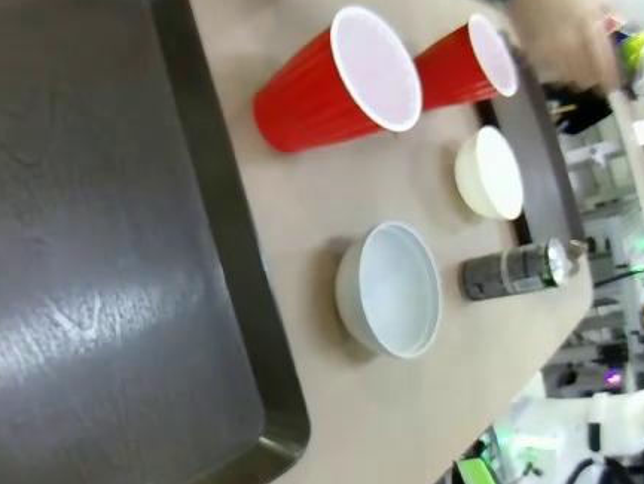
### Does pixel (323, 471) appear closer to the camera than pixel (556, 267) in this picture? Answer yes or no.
Yes.

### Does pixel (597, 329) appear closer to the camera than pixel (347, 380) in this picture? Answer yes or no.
No.

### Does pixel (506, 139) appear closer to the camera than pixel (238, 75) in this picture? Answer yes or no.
No.

